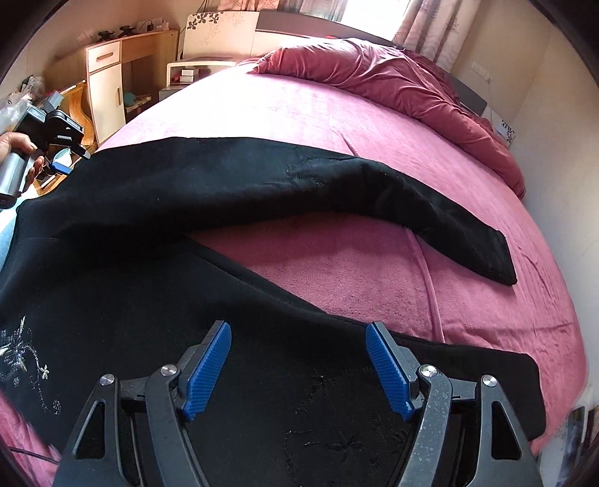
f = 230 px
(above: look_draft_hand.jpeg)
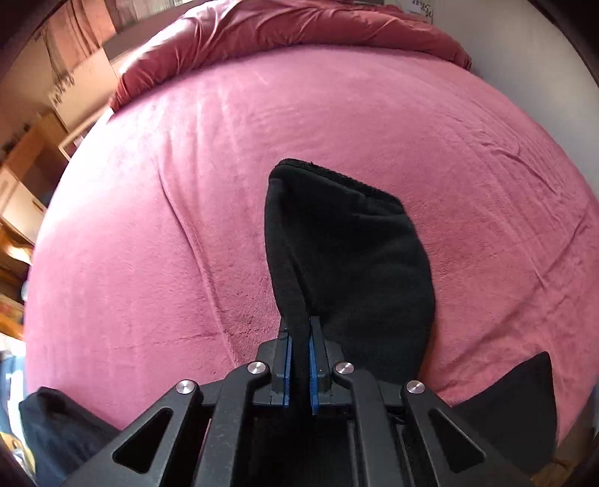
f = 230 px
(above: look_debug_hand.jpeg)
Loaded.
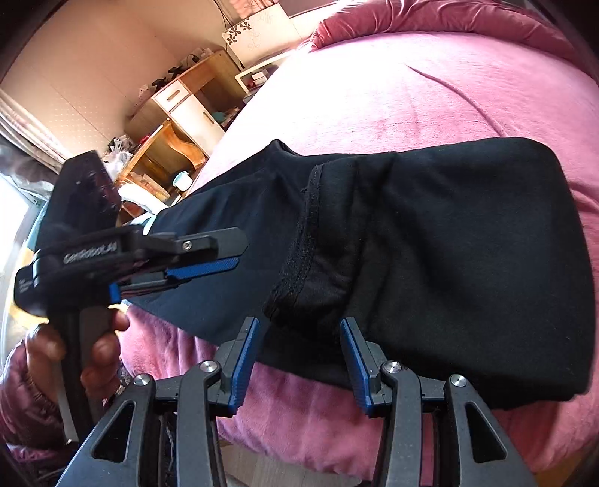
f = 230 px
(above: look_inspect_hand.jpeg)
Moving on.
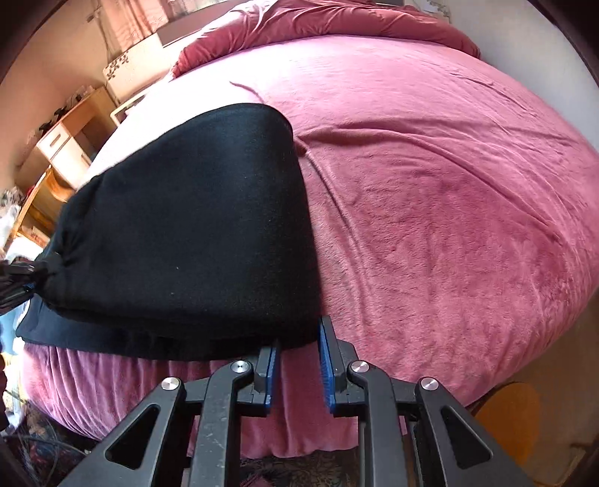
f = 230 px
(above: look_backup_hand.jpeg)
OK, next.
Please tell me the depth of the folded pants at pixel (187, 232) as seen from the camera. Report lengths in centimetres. 11.3 cm.
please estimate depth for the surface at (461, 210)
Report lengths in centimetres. 15.3 cm.
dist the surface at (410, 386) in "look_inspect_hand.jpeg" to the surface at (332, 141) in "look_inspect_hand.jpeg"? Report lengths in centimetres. 27.9 cm.
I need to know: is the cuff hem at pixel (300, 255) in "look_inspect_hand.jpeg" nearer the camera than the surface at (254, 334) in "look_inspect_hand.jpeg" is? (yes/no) No.
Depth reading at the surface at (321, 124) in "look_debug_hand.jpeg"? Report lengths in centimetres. 26.5 cm.
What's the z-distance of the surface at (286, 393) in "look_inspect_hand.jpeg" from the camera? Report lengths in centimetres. 16.4 cm.
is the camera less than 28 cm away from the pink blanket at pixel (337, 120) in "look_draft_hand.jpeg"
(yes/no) No.
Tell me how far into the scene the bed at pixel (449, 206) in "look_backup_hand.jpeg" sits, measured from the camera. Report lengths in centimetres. 15.6 cm.
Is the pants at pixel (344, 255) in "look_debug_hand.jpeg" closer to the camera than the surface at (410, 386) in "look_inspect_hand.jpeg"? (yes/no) No.
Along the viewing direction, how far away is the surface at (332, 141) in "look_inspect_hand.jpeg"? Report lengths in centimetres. 26.3 cm.
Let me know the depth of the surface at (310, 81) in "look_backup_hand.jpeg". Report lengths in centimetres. 28.2 cm.
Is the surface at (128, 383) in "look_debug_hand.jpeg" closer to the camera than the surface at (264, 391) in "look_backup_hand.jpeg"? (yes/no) No.
